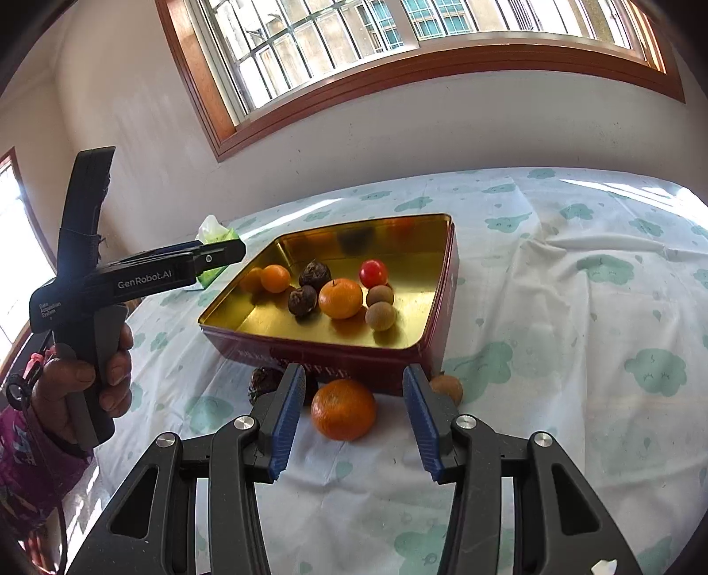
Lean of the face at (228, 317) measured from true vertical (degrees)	1°
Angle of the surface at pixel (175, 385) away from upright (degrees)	90°
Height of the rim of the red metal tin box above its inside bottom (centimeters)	5cm
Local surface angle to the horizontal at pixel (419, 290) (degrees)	1°
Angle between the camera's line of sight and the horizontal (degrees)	34°
